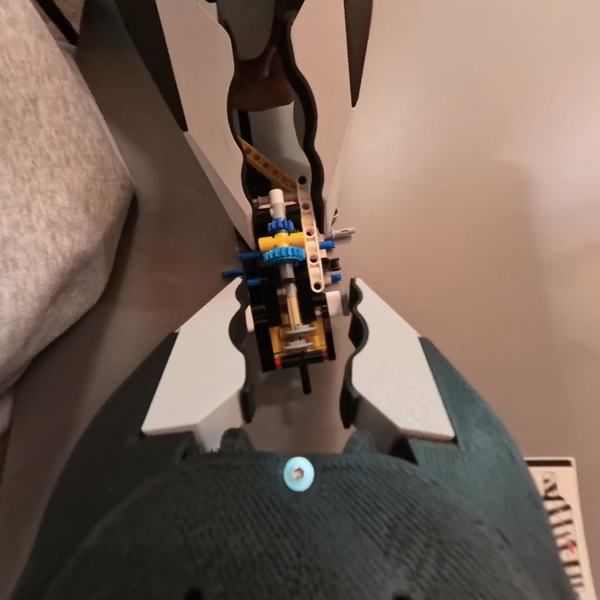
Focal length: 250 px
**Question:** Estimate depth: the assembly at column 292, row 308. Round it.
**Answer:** 14 cm

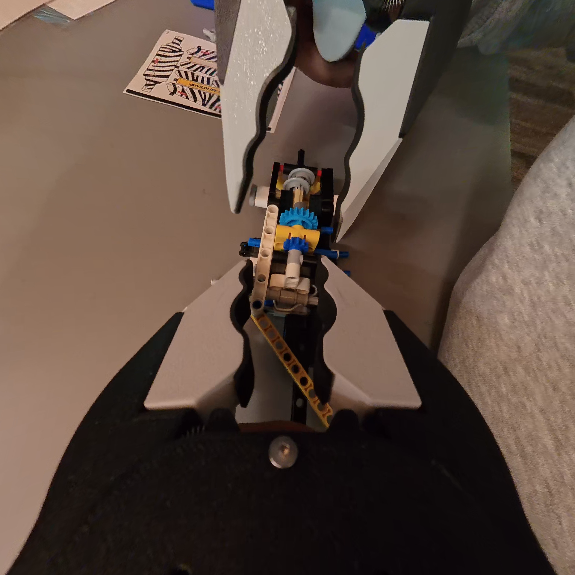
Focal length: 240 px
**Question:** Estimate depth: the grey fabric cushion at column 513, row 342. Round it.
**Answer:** 12 cm

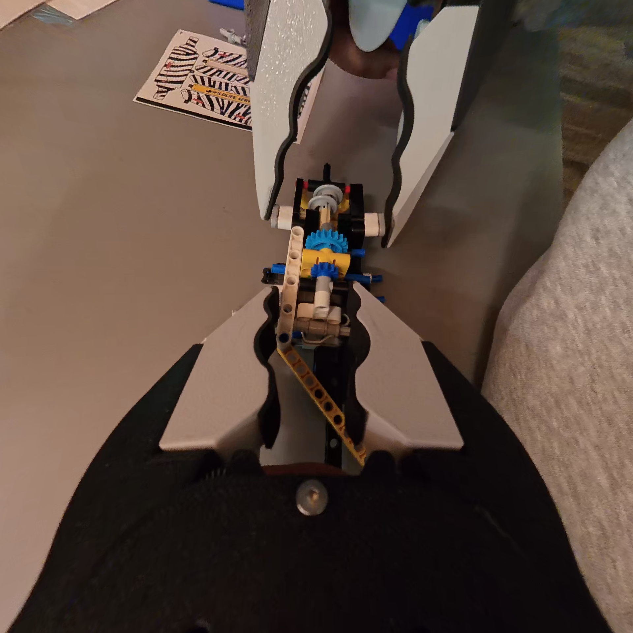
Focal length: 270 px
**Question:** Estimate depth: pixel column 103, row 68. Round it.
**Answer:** 23 cm

